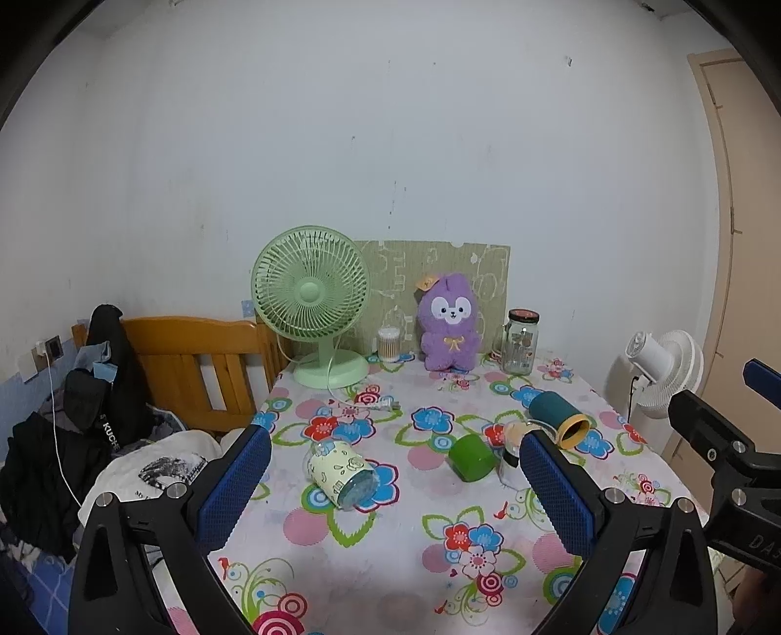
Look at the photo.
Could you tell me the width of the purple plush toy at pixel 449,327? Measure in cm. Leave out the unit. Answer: 13.6
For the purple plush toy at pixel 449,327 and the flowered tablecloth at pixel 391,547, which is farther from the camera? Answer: purple plush toy
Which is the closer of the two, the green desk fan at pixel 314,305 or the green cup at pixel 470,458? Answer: green cup
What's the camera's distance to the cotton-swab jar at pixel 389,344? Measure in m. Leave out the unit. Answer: 0.715
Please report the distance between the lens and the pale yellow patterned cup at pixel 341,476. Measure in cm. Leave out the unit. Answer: 30.9
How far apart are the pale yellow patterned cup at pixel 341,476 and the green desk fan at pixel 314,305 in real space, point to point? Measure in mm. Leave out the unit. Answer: 299
